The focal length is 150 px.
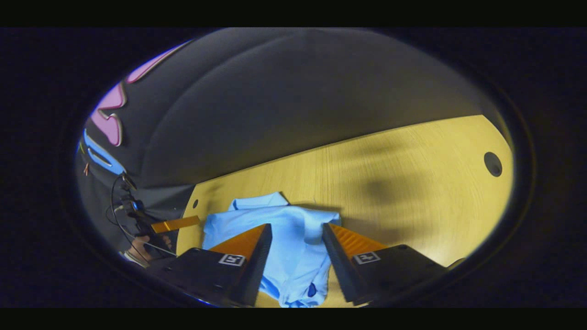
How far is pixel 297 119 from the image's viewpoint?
0.740ft

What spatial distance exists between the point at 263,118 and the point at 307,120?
2.83 inches

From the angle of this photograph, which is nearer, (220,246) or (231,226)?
(220,246)

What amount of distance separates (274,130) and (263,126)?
0.024 metres

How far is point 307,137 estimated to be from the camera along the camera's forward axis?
0.921 feet

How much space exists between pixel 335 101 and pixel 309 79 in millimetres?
56

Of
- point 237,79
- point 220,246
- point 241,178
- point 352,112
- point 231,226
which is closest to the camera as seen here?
point 220,246

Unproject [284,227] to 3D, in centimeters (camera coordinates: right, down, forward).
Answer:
(-1.7, 11.3, 23.3)

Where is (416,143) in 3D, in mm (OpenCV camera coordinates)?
(231, -55, 204)

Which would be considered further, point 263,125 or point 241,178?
point 241,178

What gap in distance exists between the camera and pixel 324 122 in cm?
23.7

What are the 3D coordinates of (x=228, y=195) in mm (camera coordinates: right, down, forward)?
(-208, 95, 424)

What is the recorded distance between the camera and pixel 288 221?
0.776 feet

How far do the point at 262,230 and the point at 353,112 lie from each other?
0.230m

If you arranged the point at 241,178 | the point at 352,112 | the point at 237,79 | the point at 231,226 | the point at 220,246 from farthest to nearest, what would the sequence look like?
the point at 241,178, the point at 231,226, the point at 352,112, the point at 237,79, the point at 220,246

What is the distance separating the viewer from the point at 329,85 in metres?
0.159

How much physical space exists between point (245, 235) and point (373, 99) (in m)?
0.260

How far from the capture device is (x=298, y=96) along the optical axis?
17.8cm

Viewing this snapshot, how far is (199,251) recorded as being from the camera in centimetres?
7.0

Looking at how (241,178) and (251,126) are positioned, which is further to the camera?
(241,178)

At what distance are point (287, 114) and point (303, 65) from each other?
0.307 feet

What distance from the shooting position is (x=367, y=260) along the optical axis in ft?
0.215

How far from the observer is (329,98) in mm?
183
